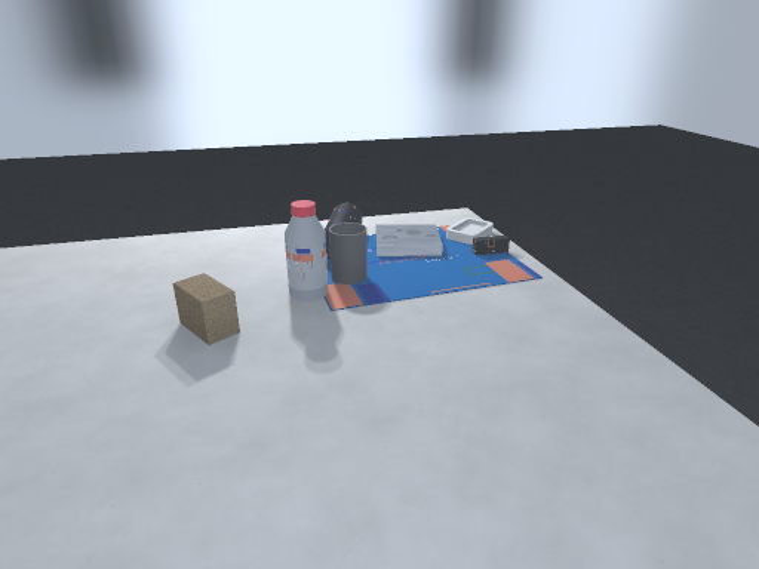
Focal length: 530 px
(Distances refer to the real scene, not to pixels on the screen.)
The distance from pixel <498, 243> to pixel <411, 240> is 136 mm.
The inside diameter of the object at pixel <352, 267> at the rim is 47 mm.
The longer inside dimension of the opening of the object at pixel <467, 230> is 64 mm.
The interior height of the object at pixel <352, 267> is 68 mm.
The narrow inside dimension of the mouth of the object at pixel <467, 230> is 40 mm.
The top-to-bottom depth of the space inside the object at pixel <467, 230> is 8 mm.
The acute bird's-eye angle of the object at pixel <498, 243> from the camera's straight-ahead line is 77 degrees.
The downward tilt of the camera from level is 26 degrees.
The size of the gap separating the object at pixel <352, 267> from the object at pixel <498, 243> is 182 mm.
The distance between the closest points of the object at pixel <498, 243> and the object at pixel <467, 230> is 31 mm.
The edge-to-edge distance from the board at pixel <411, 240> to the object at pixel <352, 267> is 59 mm.
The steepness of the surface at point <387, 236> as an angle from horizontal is 2 degrees.
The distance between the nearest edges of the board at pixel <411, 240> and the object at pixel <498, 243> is 50 mm.
